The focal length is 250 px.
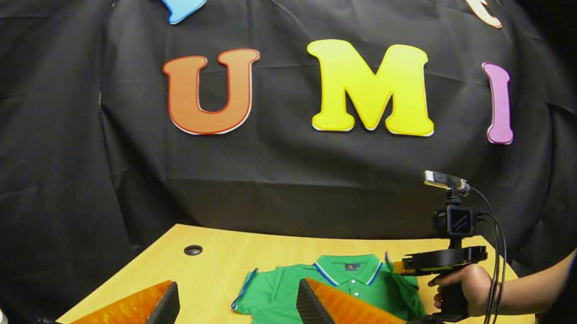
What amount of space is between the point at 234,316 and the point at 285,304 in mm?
106

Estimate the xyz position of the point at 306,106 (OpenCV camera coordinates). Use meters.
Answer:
(0.054, -0.171, 0.642)

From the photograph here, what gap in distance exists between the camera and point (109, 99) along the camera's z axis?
650 mm

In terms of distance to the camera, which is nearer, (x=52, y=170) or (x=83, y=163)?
(x=52, y=170)

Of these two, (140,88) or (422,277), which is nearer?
(422,277)

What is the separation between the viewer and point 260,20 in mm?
609

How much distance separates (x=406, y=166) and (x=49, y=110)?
3.535 ft

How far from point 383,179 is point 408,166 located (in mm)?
86

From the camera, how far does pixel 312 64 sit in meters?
0.621

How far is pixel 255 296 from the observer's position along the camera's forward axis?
0.414 m

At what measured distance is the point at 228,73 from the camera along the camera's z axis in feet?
2.118

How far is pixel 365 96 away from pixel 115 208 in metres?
0.905

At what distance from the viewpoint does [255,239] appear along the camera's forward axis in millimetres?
663

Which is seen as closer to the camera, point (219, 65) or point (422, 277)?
point (422, 277)

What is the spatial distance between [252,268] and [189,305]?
0.647 feet

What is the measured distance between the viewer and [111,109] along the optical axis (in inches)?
25.77

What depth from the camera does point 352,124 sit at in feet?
2.086

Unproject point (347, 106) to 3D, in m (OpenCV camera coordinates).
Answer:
(0.165, -0.174, 0.630)

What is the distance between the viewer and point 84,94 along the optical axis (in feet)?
1.846

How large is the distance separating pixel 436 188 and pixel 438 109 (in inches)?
10.25

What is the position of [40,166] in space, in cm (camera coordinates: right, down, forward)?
(-71.1, -1.3, 41.9)
